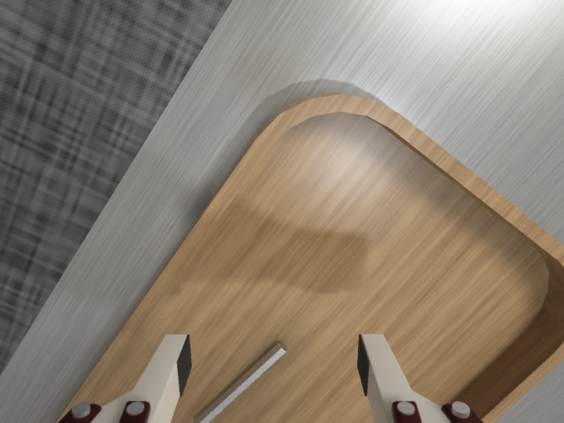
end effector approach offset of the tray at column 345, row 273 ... 4.8 centimetres
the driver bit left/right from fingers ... 1.8 centimetres left
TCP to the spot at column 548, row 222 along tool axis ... 5.2 centimetres
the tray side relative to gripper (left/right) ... Right
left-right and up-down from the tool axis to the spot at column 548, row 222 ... 12.9 centimetres right; 3.4 centimetres up
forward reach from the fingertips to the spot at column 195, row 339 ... 4.7 centimetres
